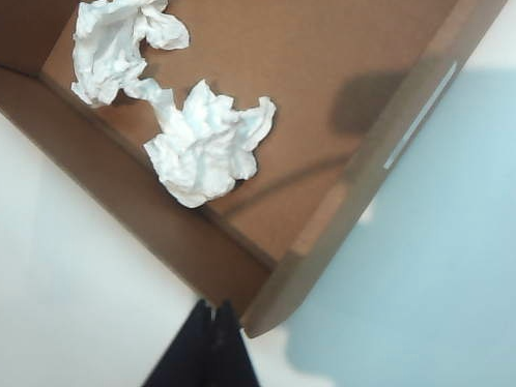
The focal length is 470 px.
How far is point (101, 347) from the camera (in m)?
0.24
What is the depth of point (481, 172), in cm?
18.4
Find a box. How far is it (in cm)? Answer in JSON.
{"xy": [341, 4], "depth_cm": 21.1}
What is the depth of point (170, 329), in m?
0.22
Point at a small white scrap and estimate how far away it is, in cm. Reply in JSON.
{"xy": [111, 29], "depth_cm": 22.5}
